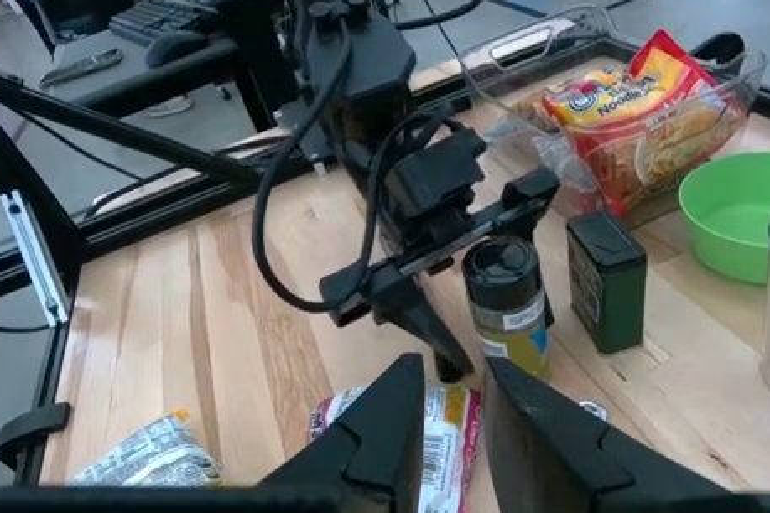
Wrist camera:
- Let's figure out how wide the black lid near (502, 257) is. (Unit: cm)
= 3.9
